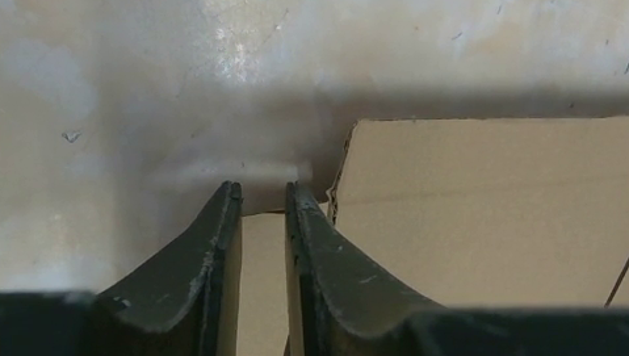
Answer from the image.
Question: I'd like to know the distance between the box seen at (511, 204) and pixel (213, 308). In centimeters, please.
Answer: 18.4 cm

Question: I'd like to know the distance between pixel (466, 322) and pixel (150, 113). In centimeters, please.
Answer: 12.7 cm

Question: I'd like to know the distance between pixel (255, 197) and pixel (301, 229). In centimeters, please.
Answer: 6.8 cm

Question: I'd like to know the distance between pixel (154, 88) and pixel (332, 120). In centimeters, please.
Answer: 5.9 cm

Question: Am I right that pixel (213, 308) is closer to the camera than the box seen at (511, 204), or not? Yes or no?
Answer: Yes

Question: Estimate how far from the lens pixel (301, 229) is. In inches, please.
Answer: 4.4 in

